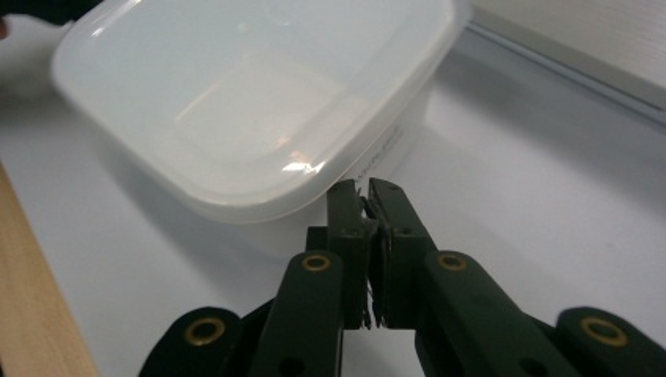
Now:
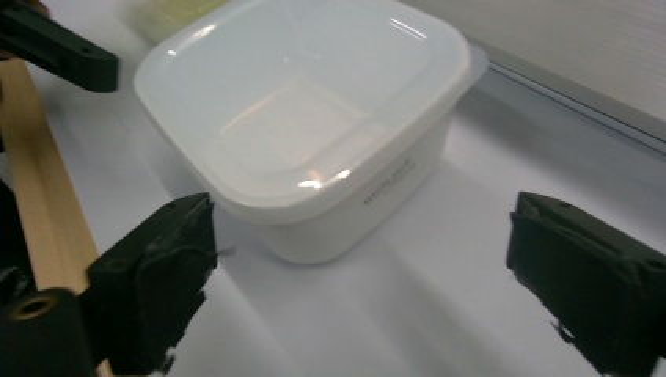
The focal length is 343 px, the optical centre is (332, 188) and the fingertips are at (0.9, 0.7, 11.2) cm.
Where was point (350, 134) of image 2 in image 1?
[330, 106]
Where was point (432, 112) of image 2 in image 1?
[414, 79]
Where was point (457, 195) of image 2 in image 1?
[441, 166]
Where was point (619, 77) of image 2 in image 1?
[605, 35]
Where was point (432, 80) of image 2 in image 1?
[411, 40]
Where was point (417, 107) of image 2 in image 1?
[394, 72]
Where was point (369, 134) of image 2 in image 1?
[350, 108]
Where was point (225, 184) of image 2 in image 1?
[192, 182]
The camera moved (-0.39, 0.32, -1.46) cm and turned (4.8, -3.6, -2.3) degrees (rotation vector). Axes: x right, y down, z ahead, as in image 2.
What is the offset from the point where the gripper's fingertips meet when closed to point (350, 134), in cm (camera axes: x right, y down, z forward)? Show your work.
Same point in image 1: (330, 106)
Lens distortion: small
Without the rotation = (330, 106) rotated by (-4.8, 3.6, 2.3) degrees = (354, 136)
Parallax in x = 354 - 350 = 4 px, too small to triangulate
Depth by eye ≈ 11.7 cm
Right of the camera = (x - centre x) * depth / focal length = (350 - 332) * 11.7 / 343 = 0.6 cm
Down from the camera = (y - centre y) * depth / focal length = (134 - 188) * 11.7 / 343 = -1.8 cm
Offset = (right, down, depth) - fingertips = (0.6, -1.8, 11.7) - (0.9, 0.7, 11.2) = (-0.3, -2.5, 0.5) cm
Would closing now pinch that exact spot? no
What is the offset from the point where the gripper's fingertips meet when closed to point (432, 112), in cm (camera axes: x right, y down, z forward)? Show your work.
Same point in image 1: (414, 79)
Lens distortion: small
Without the rotation = (414, 79) rotated by (-4.8, 3.6, 2.3) degrees = (439, 112)
Parallax in x = 439 - 432 = 7 px, too small to triangulate
Depth by eye ≈ 12.2 cm
Right of the camera = (x - centre x) * depth / focal length = (432 - 332) * 12.2 / 343 = 3.6 cm
Down from the camera = (y - centre y) * depth / focal length = (112 - 188) * 12.2 / 343 = -2.7 cm
Offset = (right, down, depth) - fingertips = (3.6, -2.7, 12.2) - (0.9, 0.7, 11.2) = (2.7, -3.4, 1.0) cm
Would closing now pinch that exact spot? no
